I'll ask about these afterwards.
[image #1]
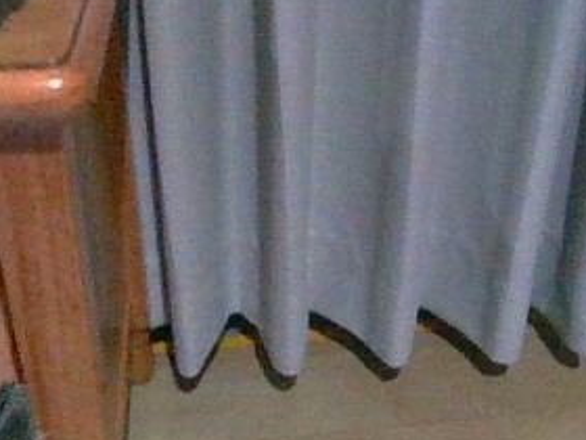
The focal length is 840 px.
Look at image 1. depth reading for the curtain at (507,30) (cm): 78.3
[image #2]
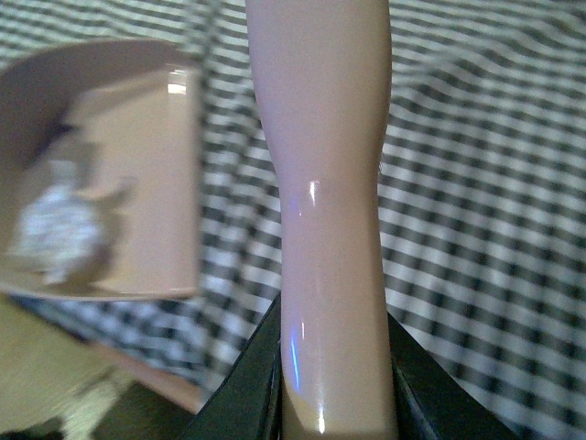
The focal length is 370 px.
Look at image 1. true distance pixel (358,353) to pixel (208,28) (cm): 45.8
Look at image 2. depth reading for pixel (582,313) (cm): 21.8
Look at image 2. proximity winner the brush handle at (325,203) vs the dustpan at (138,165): brush handle
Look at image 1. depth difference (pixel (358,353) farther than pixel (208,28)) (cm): 27.3
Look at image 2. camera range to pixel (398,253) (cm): 24.6
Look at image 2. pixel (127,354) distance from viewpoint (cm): 23.1
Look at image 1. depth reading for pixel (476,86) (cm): 82.1
